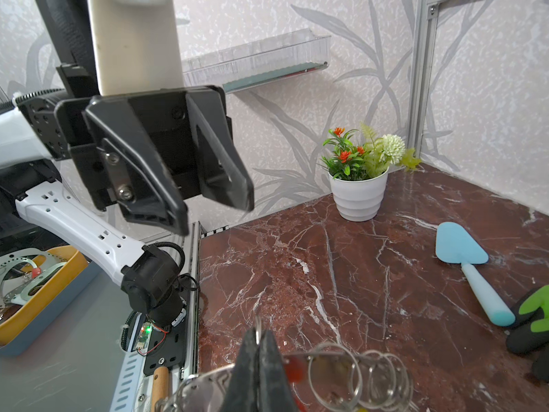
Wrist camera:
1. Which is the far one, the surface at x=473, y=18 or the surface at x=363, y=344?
The surface at x=473, y=18
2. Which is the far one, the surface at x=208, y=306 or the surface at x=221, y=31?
The surface at x=221, y=31
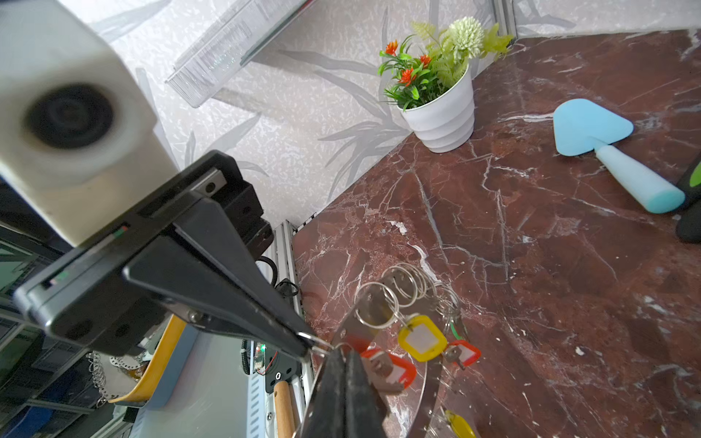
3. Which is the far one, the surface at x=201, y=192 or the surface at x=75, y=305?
The surface at x=201, y=192
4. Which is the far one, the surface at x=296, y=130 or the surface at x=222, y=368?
The surface at x=296, y=130
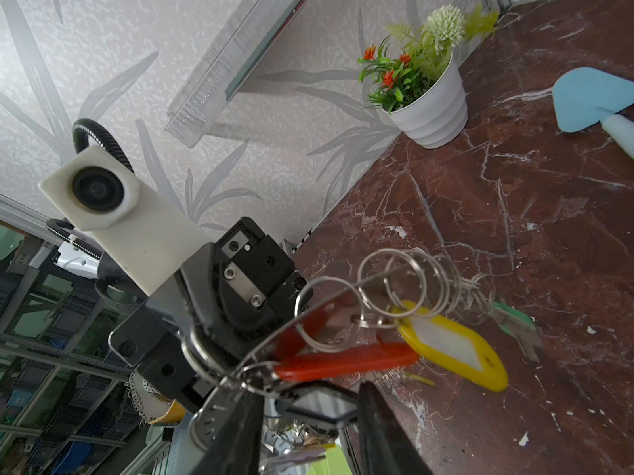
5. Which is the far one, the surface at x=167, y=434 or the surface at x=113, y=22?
The surface at x=167, y=434
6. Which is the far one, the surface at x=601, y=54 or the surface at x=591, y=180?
The surface at x=601, y=54
